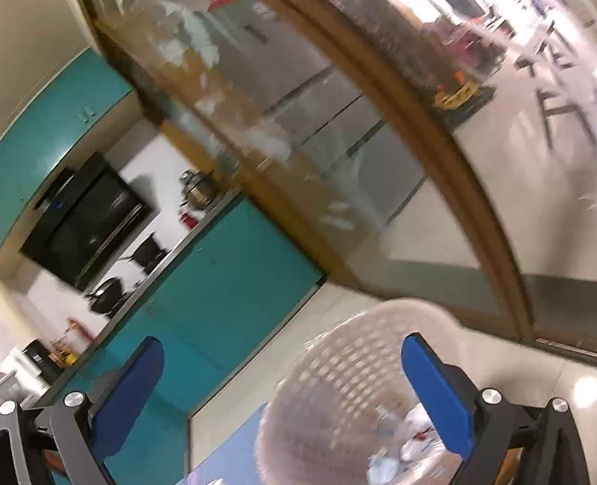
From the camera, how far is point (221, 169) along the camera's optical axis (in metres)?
1.867

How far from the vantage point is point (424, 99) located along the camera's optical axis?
1.166ft

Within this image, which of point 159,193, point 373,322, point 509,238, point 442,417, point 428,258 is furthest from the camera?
point 159,193

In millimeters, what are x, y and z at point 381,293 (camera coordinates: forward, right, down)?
(1189, 362, 218)

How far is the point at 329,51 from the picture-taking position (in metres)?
0.386

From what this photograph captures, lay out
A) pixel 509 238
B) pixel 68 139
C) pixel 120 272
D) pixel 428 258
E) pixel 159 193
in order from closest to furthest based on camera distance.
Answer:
pixel 509 238 < pixel 428 258 < pixel 68 139 < pixel 120 272 < pixel 159 193

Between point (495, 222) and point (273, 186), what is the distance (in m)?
0.936

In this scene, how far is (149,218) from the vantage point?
1866mm

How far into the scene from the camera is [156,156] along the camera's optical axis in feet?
6.199

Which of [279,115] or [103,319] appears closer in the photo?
[279,115]

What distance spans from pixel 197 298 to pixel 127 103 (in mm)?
1382

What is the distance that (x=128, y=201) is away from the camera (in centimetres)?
169.9

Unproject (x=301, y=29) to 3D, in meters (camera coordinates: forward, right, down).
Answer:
(0.379, 0.009, -0.354)

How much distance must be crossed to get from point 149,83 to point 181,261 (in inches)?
44.25

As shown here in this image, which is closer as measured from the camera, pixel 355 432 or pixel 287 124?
pixel 355 432

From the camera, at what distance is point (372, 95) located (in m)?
0.410

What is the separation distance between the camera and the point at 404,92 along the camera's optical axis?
0.360 meters

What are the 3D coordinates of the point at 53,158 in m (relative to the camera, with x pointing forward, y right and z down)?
(1.249, -1.529, -0.557)

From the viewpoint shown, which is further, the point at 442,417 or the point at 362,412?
the point at 362,412

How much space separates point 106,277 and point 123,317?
53.7 cm

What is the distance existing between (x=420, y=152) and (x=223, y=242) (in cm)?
129.4

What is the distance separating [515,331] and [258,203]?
4.606 ft

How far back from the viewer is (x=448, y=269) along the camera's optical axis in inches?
25.59
